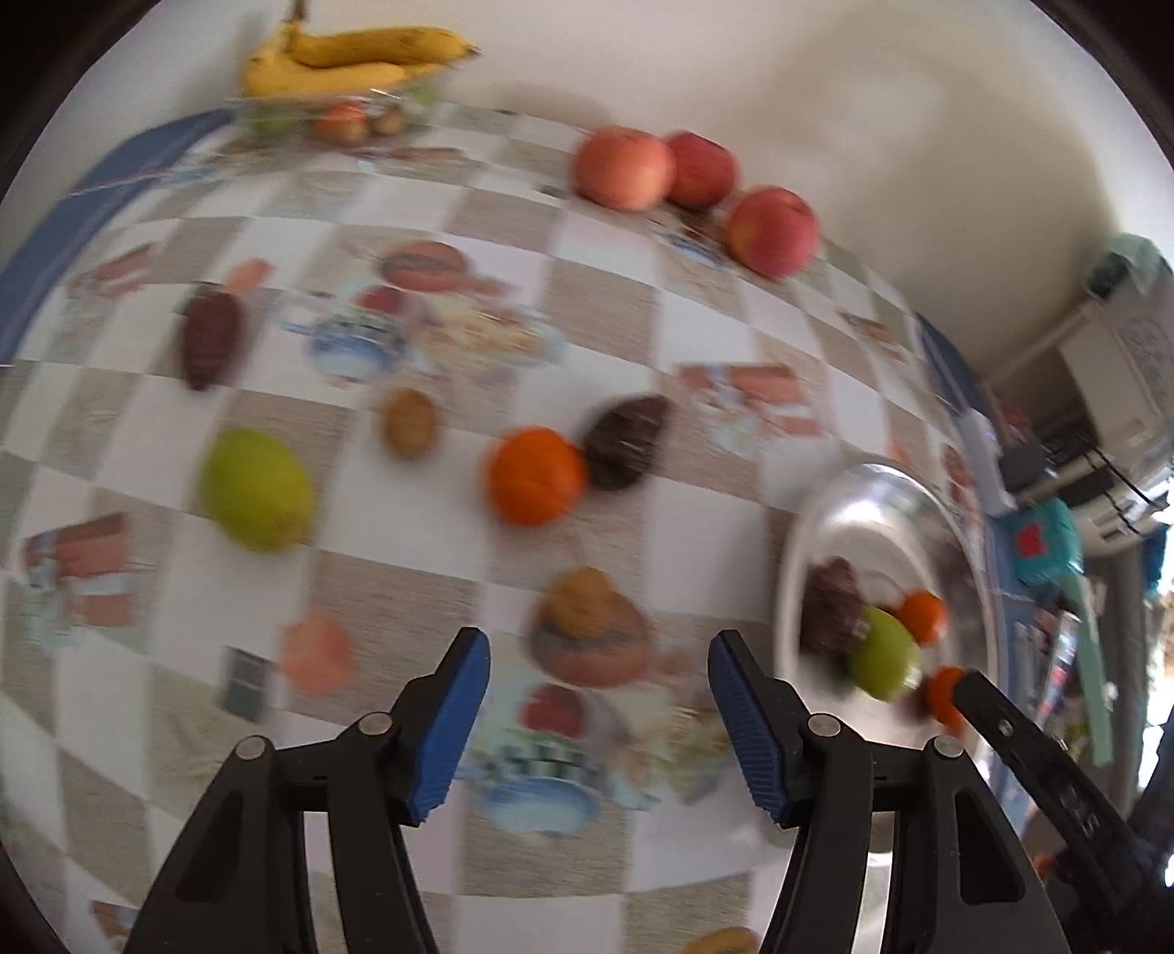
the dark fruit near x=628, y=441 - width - 3 centimeters
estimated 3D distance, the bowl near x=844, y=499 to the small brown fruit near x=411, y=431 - 22 centimeters
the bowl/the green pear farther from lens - The bowl
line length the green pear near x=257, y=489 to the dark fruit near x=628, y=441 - 13 centimeters
